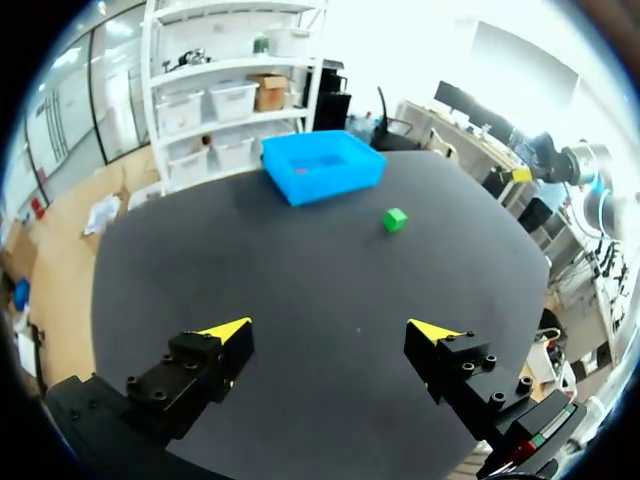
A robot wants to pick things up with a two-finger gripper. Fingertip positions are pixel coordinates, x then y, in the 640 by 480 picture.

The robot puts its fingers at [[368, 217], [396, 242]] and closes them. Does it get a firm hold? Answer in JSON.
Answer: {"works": false, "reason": "misses"}

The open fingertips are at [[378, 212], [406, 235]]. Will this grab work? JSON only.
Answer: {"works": true}

